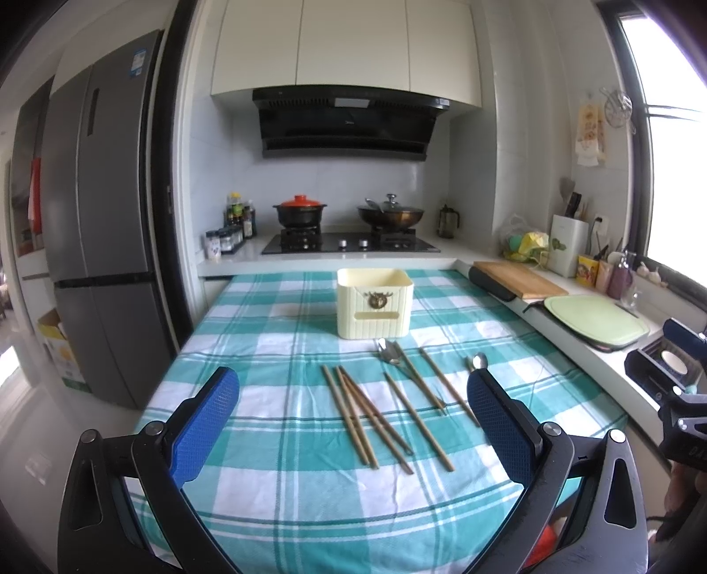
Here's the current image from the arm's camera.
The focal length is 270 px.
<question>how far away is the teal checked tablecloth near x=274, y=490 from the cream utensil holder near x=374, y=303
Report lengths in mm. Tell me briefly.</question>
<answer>Straight line: 408 mm.</answer>
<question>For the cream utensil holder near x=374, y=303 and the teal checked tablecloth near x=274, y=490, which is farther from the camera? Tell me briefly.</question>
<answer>The cream utensil holder is more distant.</answer>
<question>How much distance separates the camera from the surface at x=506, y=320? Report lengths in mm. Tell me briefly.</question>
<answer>Somewhere near 680 mm.</answer>
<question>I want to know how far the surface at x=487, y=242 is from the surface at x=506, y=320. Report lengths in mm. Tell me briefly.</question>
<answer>Close to 626 mm.</answer>
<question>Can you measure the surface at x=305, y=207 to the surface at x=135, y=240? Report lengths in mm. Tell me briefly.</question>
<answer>Looks like 743 mm.</answer>
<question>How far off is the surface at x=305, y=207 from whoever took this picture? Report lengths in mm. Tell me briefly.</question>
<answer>1141 mm, roughly.</answer>
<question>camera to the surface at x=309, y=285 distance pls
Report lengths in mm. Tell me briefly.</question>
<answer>The camera is 910 mm from the surface at x=309, y=285.</answer>
